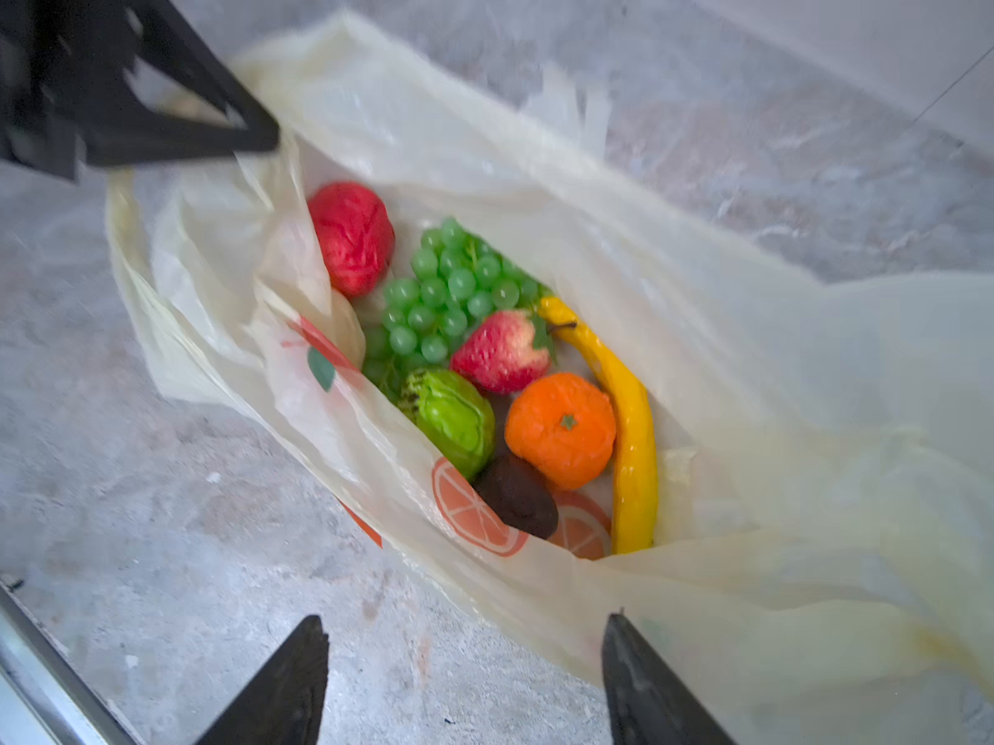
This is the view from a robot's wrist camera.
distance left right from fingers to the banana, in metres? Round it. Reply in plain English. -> 0.11 m right, roughly.
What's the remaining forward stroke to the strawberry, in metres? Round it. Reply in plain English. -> 0.19 m in the pointing direction.
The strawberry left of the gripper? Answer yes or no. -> No
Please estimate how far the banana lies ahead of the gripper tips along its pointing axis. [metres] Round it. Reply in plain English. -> 0.17 m.
